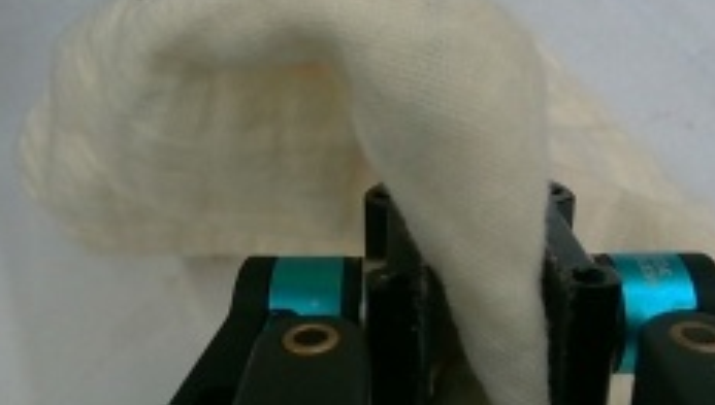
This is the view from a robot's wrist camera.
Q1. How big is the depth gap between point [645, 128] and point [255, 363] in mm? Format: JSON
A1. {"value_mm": 109}

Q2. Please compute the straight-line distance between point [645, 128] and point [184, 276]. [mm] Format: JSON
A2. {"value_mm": 133}

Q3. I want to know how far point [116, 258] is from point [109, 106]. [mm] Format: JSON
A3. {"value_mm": 84}

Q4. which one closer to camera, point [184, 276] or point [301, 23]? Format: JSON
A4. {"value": "point [301, 23]"}

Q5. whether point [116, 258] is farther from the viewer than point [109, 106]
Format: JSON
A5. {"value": true}

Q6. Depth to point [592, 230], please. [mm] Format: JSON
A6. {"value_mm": 165}

